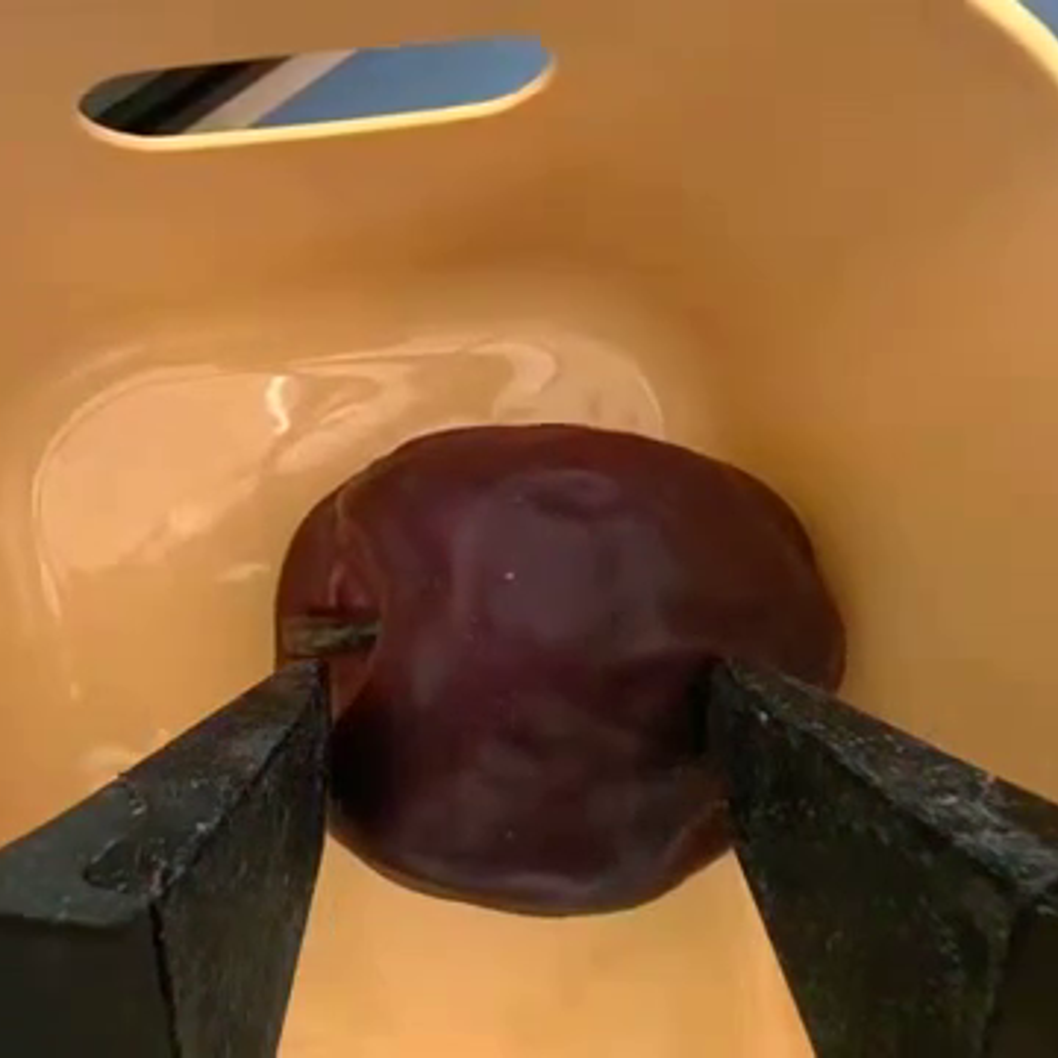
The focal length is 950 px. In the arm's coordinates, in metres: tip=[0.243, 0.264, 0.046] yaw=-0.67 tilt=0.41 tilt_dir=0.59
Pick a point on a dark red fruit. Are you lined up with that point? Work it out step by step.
Dark red fruit: pixel (551, 662)
Where the gripper would land: (542, 703)
Error right in the image ≈ 0.001 m
Error up in the image ≈ 0.006 m
Image right, in the arm's axes = (cos(yaw), sin(yaw)) = (cos(-0.67), sin(-0.67)) = (0.784, -0.621)
Image up, in the arm's axes = (-sin(yaw), cos(yaw)) = (0.621, 0.784)
Move = error right · image right + error up · image up = 0.001 · (0.784, -0.621) + 0.006 · (0.621, 0.784) = (0.005, 0.004) m
Goal = tip + move = (0.243, 0.264) + (0.005, 0.004) = (0.248, 0.268) m
Distance to move = √(0.005² + 0.004²) = 0.006 m
Lined up (within 0.02 m)? 0.006 < 0.02, so yes
